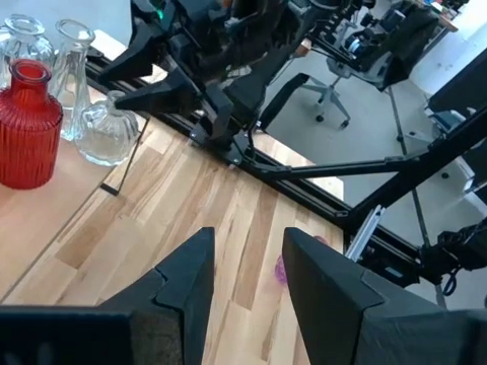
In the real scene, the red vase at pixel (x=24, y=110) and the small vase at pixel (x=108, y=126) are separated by 121 millimeters, point to point.
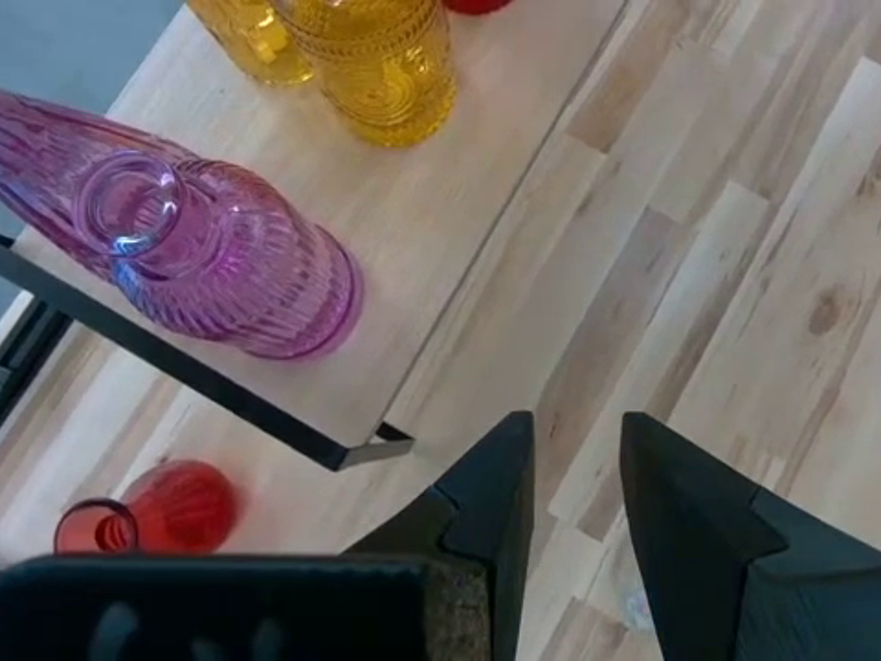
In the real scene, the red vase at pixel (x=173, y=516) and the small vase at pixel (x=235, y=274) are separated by 231 millimeters, point to point.
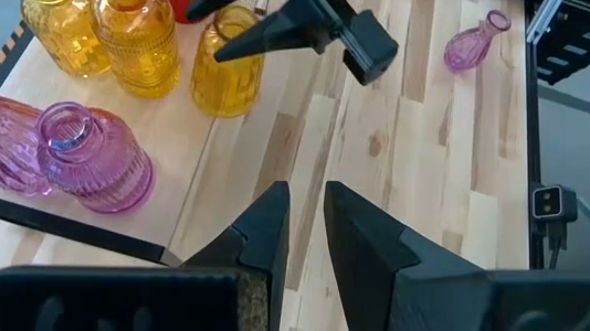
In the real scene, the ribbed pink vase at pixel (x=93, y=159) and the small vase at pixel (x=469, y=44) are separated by 560 millimeters, point to point.
